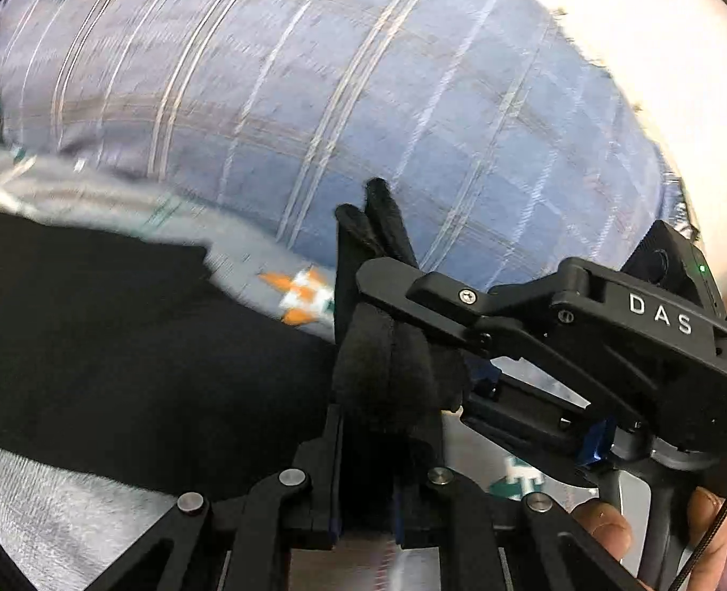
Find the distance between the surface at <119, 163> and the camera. 252 millimetres
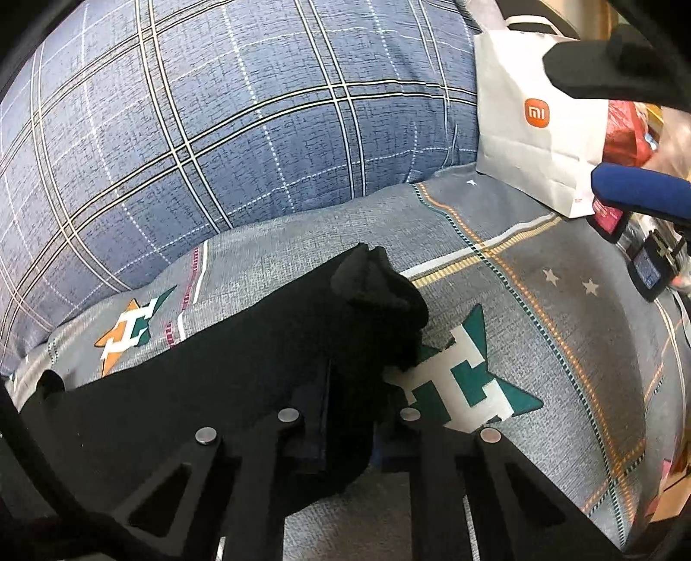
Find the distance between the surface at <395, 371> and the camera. 135 millimetres
